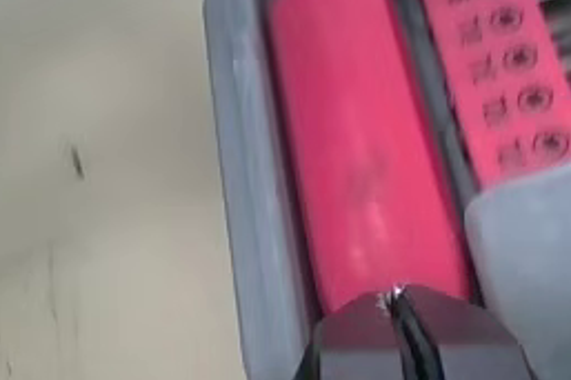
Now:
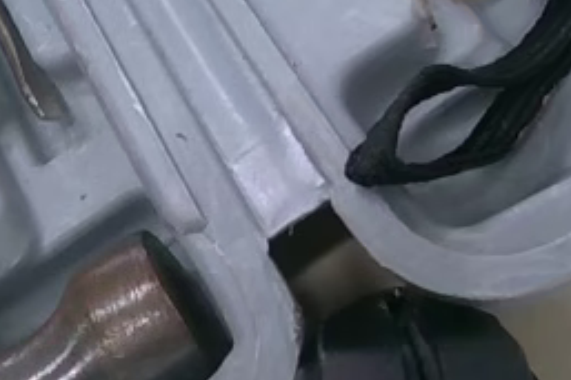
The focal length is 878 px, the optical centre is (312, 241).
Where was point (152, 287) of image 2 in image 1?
out of view
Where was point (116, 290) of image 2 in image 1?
out of view
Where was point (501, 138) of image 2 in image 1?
out of view
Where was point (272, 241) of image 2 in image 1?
out of view
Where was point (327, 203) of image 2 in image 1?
out of view
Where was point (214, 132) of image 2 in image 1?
out of view
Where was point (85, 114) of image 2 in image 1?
out of view
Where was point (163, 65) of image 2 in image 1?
out of view
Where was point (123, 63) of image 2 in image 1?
out of view
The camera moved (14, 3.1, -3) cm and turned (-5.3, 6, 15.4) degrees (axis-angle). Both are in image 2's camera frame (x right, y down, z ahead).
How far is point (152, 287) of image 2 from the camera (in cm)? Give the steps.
Match in image 1: out of view, so can't triangulate
Depth ≈ 9.2 cm
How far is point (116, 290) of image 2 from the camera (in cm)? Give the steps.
Match in image 1: out of view, so can't triangulate
Depth ≈ 9.3 cm
